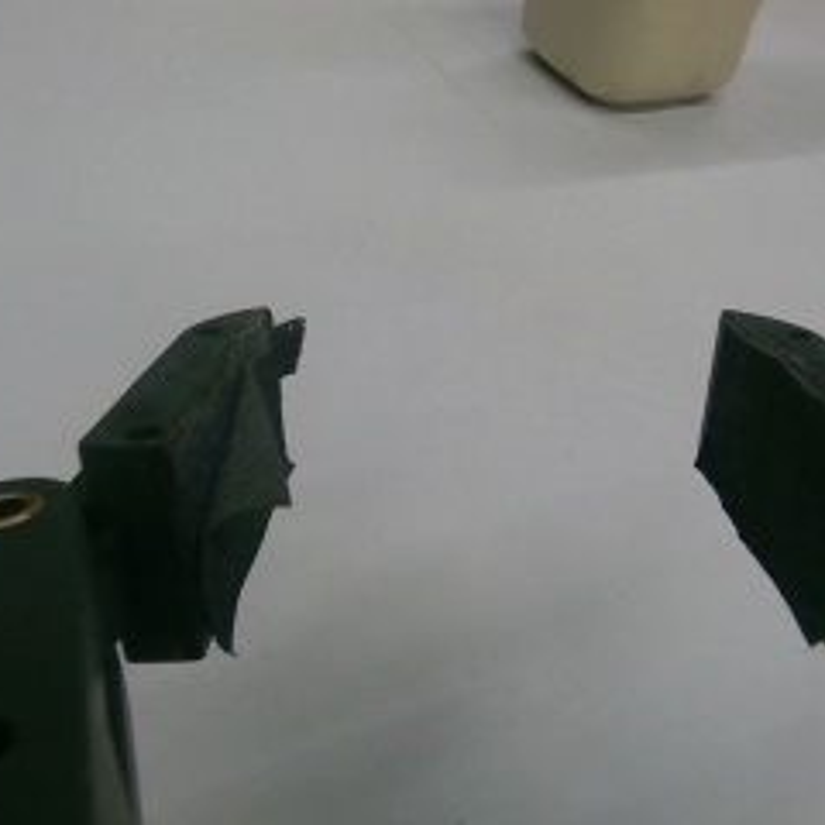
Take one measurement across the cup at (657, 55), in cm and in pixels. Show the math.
Physical size: about 8.8 cm
Opposite edges: (534, 55), (740, 55)
Size in the image = 740 - 534 = 206 px
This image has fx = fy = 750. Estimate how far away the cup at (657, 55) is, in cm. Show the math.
Distance = focal length * physical size / size in the image = 750 * 8.8 / 206 = 32.0 cm
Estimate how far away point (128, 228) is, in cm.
22.0
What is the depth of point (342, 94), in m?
0.30
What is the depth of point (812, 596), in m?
0.09
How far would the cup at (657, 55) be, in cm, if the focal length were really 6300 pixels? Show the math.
Distance = focal length * physical size / size in the image = 6300 * 8.8 / 206 = 269.1 cm
